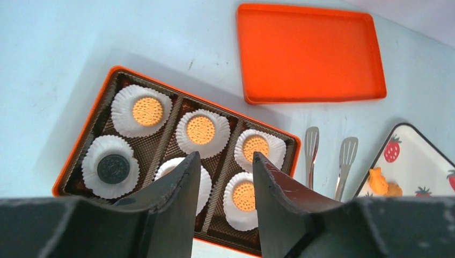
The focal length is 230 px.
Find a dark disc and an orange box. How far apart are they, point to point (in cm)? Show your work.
Dark disc: pixel (112, 169), depth ≈ 34.4 cm
Orange box: pixel (213, 232), depth ≈ 36.9 cm
Gap in the image plane ≈ 18.3 cm
Depth gap = 36.9 − 34.4 = 2.5 cm
Distance = √(gap in the image plane² + depth gap²) = √(18.3² + 2.5²) = 18.5 cm
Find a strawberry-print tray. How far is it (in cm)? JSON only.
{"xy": [412, 163], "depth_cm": 49.7}
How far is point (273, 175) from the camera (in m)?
0.101
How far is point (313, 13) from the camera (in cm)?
49.4
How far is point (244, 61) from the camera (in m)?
0.443
